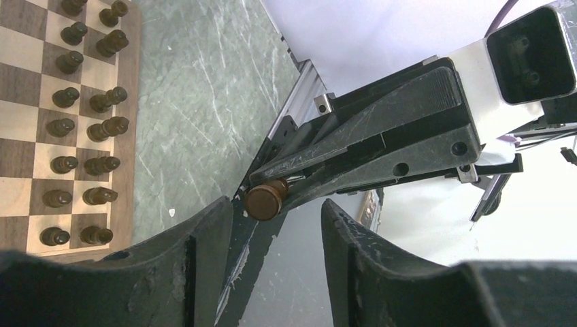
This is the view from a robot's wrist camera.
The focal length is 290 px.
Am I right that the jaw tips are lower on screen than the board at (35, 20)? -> Yes.
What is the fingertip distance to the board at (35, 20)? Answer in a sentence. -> It measures 27.9 cm.
